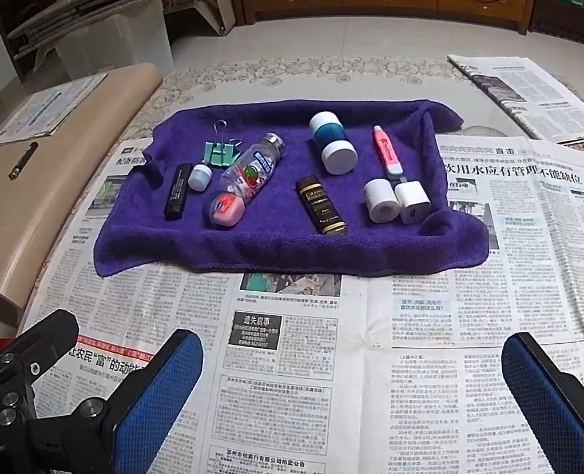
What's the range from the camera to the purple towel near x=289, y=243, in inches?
Approx. 11.3 in.

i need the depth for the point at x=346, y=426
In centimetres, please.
Approx. 22.6 cm.

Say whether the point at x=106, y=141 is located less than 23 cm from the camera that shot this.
No.

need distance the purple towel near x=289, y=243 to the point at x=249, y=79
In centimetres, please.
Approx. 38.6 cm.

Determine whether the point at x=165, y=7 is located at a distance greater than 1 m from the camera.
Yes.

